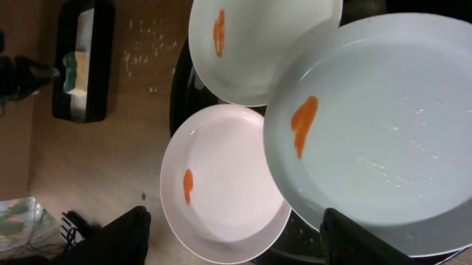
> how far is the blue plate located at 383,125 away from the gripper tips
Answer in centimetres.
About 18.1 centimetres.
